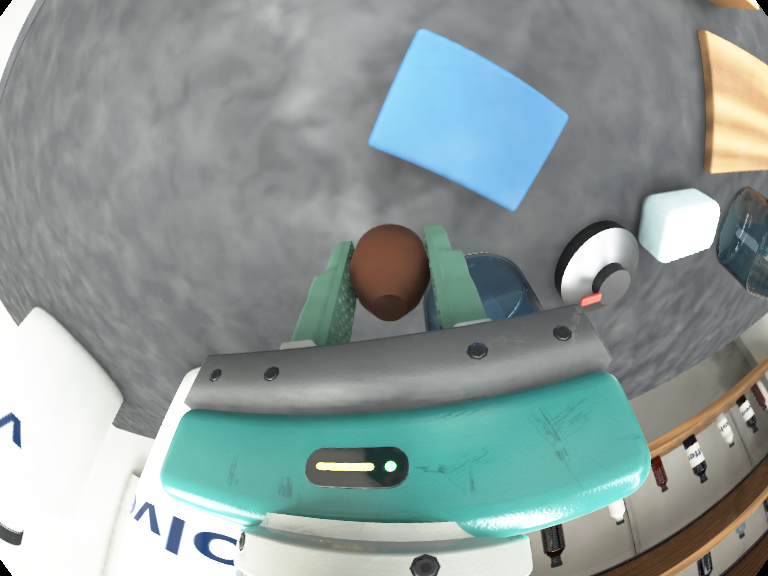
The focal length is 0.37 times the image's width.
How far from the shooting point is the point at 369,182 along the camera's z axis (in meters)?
0.18

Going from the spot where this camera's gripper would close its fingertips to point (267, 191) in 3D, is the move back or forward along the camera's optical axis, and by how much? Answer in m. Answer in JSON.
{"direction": "forward", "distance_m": 0.028}

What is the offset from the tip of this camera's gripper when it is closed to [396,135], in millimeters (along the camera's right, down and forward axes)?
(2, -44, -42)

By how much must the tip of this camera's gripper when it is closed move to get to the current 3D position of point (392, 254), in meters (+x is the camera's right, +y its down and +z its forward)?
(0.000, 0.008, -0.038)

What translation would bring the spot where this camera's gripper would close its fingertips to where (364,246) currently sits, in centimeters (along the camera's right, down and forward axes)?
(-1.2, 0.3, -3.1)

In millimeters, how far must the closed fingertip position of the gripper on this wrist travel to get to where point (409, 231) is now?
23

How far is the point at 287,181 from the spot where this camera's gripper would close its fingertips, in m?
0.09

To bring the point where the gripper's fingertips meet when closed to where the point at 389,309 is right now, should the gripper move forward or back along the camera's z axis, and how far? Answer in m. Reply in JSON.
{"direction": "back", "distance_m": 0.040}

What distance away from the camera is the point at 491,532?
30mm

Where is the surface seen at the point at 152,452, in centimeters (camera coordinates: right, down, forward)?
(-27.2, 19.3, 21.3)

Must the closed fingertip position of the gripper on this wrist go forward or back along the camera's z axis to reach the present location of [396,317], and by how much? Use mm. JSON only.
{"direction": "back", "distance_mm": 38}

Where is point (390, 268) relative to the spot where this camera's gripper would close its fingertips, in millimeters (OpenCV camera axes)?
(-1, 13, -41)

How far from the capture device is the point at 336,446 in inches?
1.85

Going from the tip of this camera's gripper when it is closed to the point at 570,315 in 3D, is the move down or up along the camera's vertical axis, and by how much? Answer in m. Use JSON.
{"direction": "down", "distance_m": 0.028}

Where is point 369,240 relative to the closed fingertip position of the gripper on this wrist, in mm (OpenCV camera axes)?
(-10, 0, -30)

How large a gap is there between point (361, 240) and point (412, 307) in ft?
0.13

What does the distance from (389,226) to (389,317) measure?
4.3 centimetres

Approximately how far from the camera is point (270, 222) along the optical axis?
0.638ft

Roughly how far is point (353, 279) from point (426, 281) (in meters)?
0.03

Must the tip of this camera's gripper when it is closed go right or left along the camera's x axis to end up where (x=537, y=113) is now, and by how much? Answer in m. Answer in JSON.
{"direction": "right", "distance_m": 0.065}
